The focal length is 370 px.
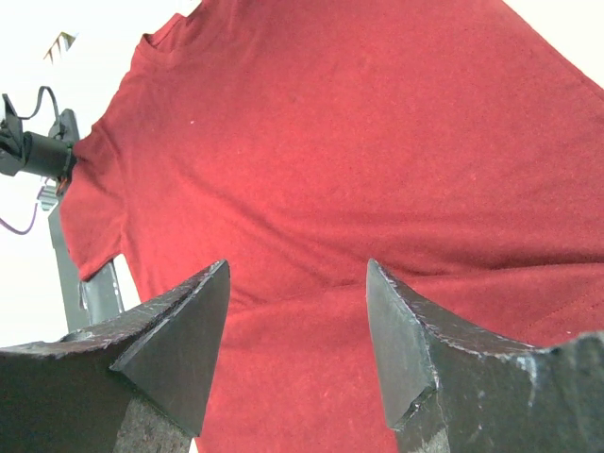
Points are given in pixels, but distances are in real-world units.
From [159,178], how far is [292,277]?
240 millimetres

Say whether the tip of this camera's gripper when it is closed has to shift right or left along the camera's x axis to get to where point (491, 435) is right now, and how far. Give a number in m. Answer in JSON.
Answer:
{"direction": "right", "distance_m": 0.032}

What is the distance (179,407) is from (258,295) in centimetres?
25.7

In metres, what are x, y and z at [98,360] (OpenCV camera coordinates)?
(-0.034, 0.022, 0.059)

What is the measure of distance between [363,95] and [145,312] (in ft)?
0.924

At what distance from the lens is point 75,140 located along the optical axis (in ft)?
1.943

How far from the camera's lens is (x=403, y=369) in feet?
0.293

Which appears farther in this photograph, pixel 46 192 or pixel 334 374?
pixel 46 192

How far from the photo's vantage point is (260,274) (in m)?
0.352

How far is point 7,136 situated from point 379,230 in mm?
509

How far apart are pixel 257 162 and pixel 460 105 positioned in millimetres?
196

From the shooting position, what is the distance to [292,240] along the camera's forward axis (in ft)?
1.096

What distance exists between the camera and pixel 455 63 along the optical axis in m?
0.285

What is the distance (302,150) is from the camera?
0.349m

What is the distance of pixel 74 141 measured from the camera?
0.590 metres

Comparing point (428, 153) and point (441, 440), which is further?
point (428, 153)

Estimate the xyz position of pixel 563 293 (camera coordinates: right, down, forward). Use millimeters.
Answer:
(155, 42, 223)

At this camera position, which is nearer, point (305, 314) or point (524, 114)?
point (524, 114)

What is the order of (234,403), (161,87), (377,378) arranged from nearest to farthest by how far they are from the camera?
(377,378), (234,403), (161,87)

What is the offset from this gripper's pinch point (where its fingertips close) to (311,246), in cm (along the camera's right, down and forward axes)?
(0.7, 0.1, 17.2)

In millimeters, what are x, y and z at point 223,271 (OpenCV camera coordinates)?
(-32, 17, 138)

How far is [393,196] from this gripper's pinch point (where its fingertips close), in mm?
166

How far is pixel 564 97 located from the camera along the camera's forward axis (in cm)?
24.2

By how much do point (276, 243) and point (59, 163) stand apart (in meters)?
0.427

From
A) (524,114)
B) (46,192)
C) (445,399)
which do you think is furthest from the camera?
(46,192)

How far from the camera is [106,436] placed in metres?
0.066

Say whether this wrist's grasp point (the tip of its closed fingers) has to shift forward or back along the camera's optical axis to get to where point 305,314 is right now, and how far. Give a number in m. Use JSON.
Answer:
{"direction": "forward", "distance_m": 0.151}
